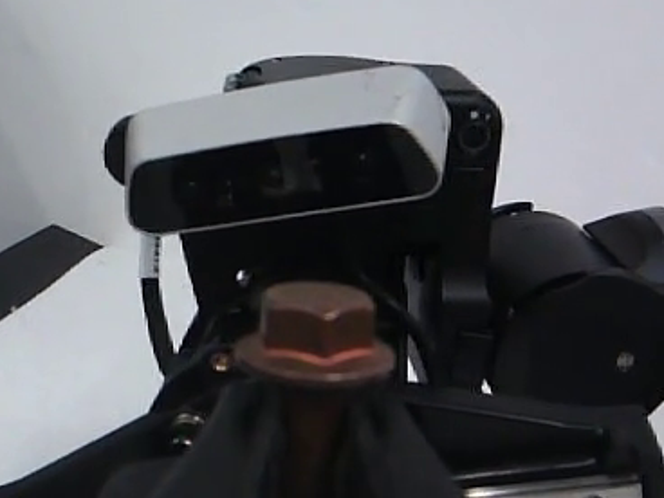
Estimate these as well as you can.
The picture puts the bolt at (x=300, y=338) at a depth of 10 cm.
The estimated depth of the point at (x=107, y=27) from the camera is 66 cm.
The point at (x=361, y=240) lies at roughly 22 cm from the camera.
